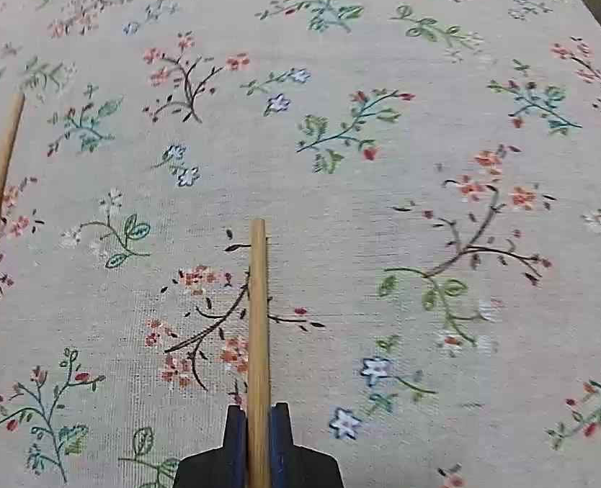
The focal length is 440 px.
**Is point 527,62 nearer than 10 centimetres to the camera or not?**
No

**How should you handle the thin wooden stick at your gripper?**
Grip it firmly but gently so it doesn't slip, twist or snap.

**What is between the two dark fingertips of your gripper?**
A thin wooden stick.

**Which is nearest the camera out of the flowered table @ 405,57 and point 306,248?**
Point 306,248

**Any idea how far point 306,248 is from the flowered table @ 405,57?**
10.2 centimetres

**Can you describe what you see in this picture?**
A dark gripper is at a thin light-brown wooden stick over a pale cloth printed with sprigs of flowers and leaves, and part of another stick shows at the left edge.

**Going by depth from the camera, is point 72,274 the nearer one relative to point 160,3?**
Yes

